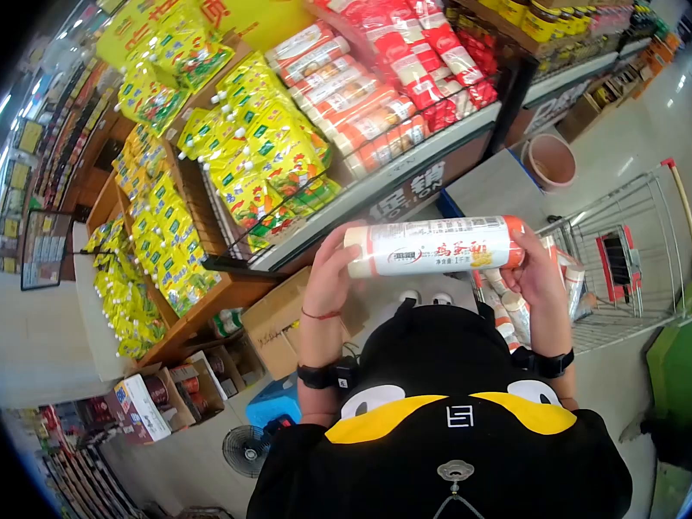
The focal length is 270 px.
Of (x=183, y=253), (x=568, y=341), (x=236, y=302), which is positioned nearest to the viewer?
(x=568, y=341)

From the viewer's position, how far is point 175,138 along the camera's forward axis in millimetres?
677

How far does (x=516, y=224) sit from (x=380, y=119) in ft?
1.667

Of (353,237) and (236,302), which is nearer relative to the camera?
(353,237)

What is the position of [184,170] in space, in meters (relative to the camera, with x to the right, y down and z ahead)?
(-0.592, -0.317, 0.795)

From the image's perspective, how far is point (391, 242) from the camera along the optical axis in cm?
32.7

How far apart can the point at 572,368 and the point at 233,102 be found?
39.32 inches

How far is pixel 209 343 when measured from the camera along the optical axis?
1.298m

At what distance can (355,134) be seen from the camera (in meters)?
0.658

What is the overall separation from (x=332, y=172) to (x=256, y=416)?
101.8 cm

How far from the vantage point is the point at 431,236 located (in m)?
0.314

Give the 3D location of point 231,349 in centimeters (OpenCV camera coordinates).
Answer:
(-75.4, 57.6, 155.4)

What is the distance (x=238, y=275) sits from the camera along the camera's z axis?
76.0 centimetres

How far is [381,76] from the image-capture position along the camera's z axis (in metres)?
0.673

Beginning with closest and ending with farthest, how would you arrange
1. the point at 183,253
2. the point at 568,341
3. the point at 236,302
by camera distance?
the point at 568,341 → the point at 183,253 → the point at 236,302

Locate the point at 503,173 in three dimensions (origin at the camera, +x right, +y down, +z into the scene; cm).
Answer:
(70.8, -40.1, 101.5)

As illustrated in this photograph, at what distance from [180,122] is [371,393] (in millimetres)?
869

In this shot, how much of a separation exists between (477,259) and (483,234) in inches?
1.28

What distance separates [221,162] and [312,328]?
0.625 metres

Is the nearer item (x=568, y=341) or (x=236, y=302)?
(x=568, y=341)

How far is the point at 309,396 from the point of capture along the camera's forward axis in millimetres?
363

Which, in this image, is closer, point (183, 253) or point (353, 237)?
point (353, 237)

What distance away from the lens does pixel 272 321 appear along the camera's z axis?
1014 millimetres
